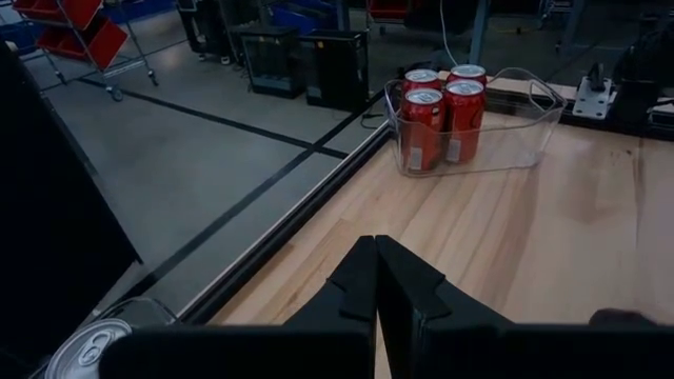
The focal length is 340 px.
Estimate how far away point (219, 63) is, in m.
4.025
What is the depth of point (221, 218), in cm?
186.2
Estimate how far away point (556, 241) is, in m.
0.431
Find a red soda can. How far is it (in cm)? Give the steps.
Pixel: (464, 72)
Edges: (450, 71), (486, 76)
Size in the image = √((486 - 450)² + (76 - 71)²) = 36 px
Physical size ≈ 5.6 cm
Depth = focal length · physical size / size in the image = 340 · 5.6 / 36 = 52.9 cm
